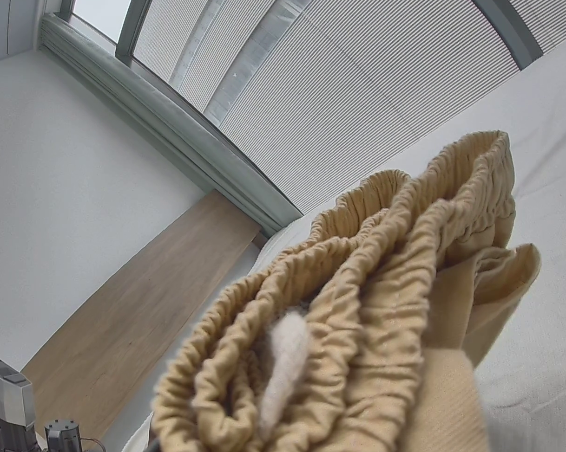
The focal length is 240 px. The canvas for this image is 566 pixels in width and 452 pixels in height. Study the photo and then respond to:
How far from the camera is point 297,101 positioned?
115.7 centimetres

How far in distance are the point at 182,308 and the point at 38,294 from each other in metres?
0.650

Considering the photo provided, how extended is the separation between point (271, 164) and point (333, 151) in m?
0.373

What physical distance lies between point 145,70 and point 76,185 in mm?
893

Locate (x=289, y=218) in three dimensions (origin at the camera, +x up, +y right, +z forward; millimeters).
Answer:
(43, 37, 1430)

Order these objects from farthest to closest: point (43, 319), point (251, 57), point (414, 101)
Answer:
point (251, 57)
point (414, 101)
point (43, 319)

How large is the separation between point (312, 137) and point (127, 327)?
1239 millimetres

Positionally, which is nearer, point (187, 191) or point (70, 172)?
point (70, 172)

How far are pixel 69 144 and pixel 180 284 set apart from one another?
105.8 cm

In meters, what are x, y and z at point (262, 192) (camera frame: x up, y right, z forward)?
(0.192, -0.113, 1.370)

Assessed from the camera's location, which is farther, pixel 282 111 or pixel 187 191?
pixel 187 191

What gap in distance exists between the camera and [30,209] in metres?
0.768

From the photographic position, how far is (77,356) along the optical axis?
2.010 ft

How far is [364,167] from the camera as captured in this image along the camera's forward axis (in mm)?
1189

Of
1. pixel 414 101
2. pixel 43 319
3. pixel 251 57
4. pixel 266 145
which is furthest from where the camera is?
pixel 266 145

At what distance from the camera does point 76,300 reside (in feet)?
2.482

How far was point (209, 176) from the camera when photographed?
1386 millimetres

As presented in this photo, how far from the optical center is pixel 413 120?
0.992 metres

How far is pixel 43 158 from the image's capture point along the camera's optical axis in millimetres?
901

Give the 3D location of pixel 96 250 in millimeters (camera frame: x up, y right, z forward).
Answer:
(-89, -864, 915)

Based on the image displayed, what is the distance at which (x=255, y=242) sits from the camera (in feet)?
5.020

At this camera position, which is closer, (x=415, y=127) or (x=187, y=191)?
(x=415, y=127)

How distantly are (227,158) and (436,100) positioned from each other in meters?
1.055
